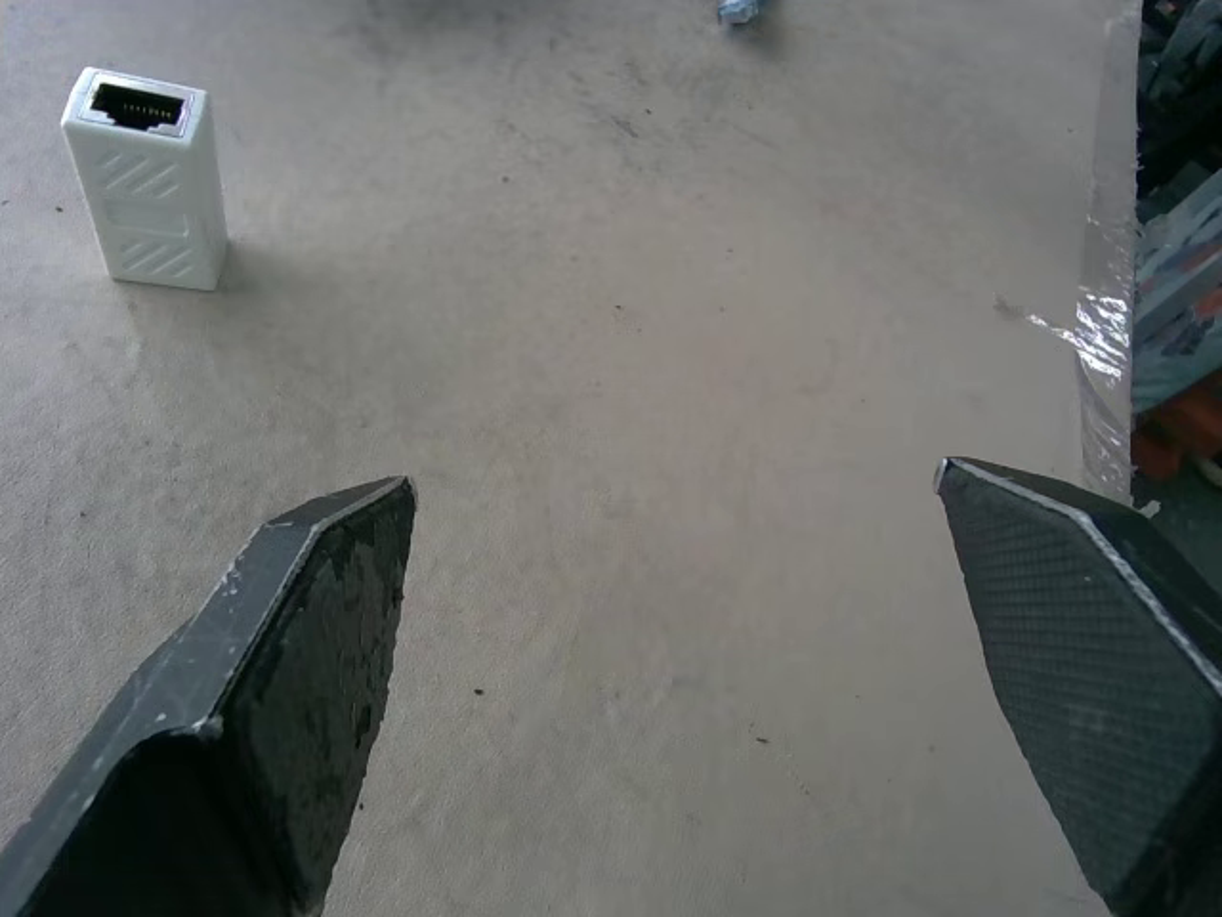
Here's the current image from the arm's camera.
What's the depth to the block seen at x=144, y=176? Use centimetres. 13.9 centimetres.
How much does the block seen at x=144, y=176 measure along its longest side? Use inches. 1.6 inches.
